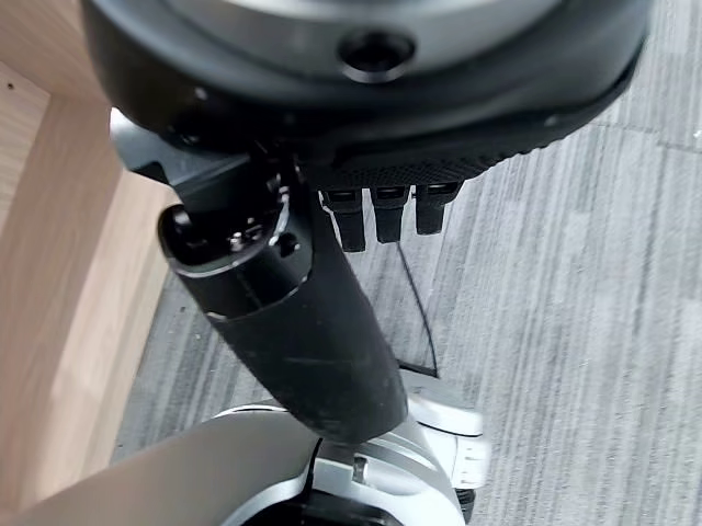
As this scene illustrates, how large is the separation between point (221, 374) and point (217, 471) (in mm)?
560

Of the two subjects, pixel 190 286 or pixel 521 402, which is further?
pixel 521 402

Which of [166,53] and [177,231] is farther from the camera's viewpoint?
[177,231]

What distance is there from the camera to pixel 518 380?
55.0 cm

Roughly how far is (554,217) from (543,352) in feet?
0.760

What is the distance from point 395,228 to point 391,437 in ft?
0.307

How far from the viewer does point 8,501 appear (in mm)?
568

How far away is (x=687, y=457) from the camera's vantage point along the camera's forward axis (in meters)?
0.496

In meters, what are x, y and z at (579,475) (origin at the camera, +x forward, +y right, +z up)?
(0.519, 0.358, -0.314)

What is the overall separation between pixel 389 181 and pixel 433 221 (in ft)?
0.255

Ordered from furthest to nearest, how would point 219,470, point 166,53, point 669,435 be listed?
1. point 669,435
2. point 219,470
3. point 166,53

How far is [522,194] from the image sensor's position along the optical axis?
23.31 inches

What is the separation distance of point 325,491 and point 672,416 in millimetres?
648

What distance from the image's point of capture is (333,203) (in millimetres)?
110

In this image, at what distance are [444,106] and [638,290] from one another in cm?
67.2

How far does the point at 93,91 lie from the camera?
560 mm

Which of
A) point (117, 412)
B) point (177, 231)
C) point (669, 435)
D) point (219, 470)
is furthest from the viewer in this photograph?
point (117, 412)

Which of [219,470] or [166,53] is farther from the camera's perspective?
[219,470]

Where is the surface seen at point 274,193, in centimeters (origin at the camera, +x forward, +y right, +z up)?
(6.1, -1.4, 1.5)

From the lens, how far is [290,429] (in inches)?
5.98

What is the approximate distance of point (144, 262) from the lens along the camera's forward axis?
58.7 cm

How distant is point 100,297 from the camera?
1.905 feet

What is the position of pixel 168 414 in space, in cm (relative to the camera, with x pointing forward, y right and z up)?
(64.2, -35.1, -27.2)
